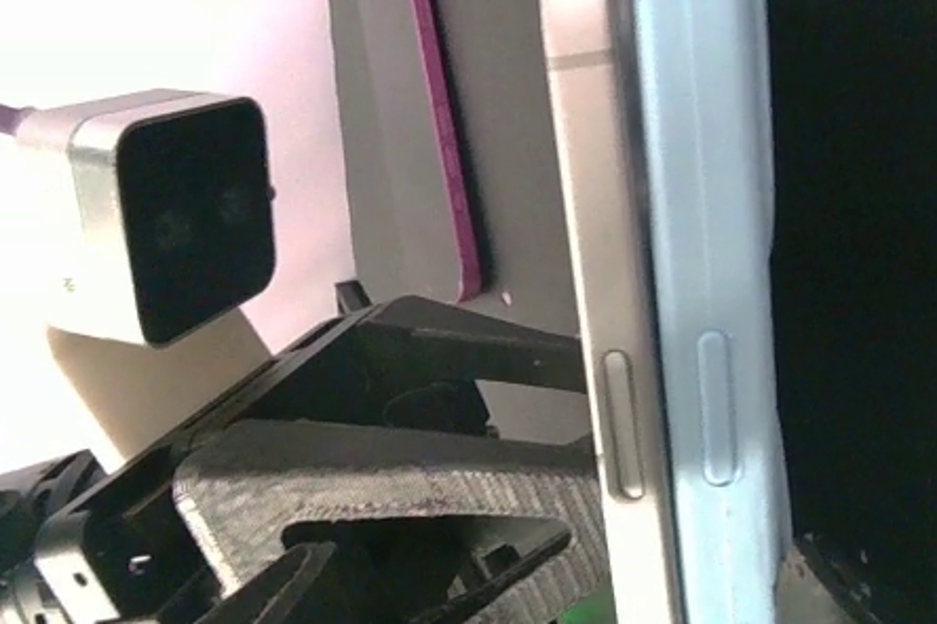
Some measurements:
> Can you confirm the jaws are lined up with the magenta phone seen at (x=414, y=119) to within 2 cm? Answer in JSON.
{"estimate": false}
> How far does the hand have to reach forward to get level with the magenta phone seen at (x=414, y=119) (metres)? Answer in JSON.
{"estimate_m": 0.233}
